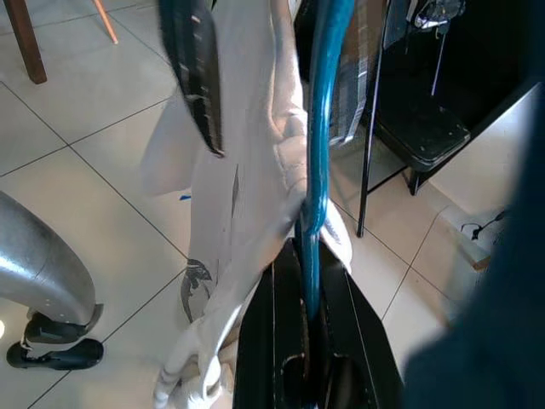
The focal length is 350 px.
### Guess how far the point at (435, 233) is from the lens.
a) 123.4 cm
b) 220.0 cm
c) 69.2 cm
a)

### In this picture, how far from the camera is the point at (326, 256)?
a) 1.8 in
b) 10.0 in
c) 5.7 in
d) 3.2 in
d)

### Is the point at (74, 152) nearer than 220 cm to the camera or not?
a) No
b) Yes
b)

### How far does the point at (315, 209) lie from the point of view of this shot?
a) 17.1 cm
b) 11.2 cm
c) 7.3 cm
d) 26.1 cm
c)

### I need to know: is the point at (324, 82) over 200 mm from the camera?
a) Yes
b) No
b)

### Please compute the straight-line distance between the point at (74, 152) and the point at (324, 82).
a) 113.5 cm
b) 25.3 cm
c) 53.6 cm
a)

